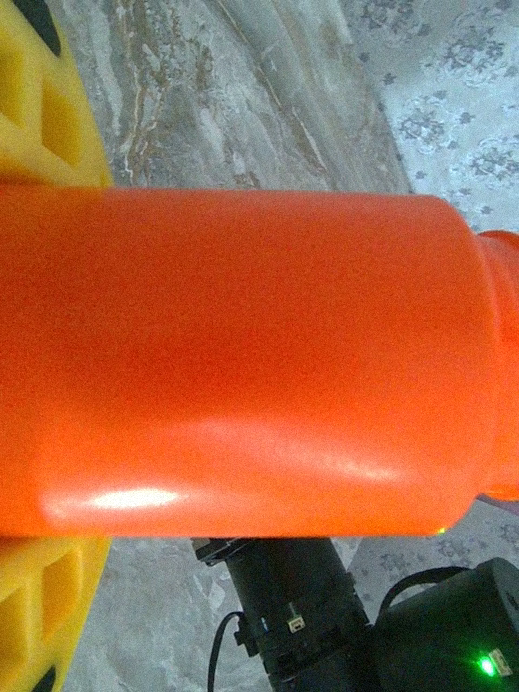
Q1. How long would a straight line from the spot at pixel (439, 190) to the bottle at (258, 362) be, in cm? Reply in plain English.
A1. Best guess: 54.1 cm.

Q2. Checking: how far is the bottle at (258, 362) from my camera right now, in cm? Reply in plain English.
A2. Roughly 5.1 cm.

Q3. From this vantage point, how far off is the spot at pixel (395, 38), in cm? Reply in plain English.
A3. Roughly 39.6 cm from the viewpoint.

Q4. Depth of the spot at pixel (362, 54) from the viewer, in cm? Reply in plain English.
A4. I'd estimate 42.3 cm.

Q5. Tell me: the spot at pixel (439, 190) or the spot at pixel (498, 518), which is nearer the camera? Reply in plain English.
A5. The spot at pixel (439, 190), I think.

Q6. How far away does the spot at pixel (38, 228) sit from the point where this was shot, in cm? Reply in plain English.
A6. I'd estimate 5.4 cm.

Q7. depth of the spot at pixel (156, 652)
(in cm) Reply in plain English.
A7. 38.0 cm.

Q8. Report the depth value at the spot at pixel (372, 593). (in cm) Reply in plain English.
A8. Around 60.5 cm.

